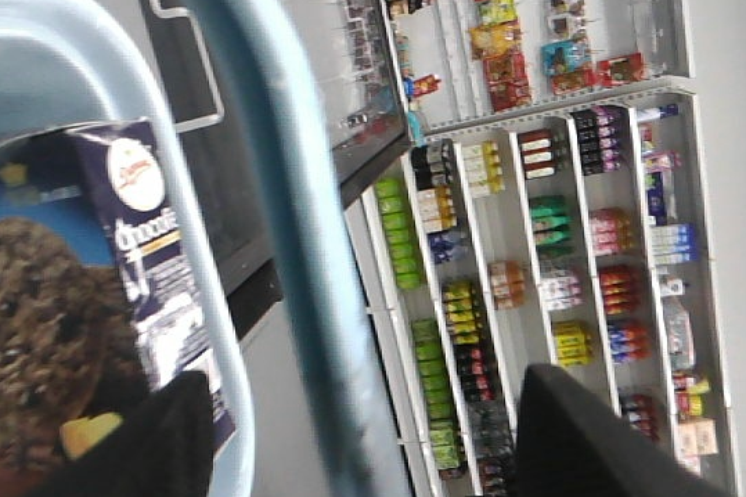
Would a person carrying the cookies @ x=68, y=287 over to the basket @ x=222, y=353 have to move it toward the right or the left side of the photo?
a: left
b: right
b

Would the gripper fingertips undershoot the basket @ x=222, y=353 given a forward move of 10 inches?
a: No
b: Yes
a

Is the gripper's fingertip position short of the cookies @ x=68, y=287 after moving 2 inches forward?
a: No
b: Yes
b

